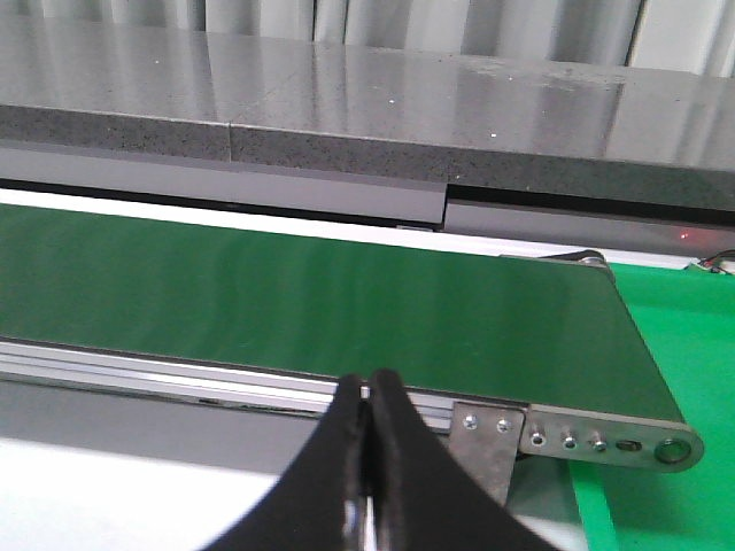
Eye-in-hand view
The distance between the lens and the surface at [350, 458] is 0.081 meters.
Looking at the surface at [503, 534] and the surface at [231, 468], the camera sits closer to the surface at [503, 534].
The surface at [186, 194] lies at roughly 0.605 meters from the camera.
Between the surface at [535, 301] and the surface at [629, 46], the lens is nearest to the surface at [535, 301].
